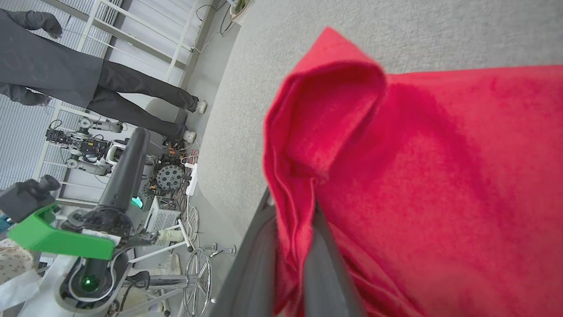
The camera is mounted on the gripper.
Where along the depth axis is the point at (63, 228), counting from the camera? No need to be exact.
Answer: 7 inches.
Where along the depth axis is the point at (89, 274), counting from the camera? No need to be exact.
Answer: 8 inches.
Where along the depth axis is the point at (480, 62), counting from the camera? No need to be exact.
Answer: 4 inches.
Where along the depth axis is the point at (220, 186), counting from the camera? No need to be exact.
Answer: 14 inches.
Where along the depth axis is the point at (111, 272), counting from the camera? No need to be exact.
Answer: 9 inches.
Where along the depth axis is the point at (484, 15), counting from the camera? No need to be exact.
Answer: 5 inches.
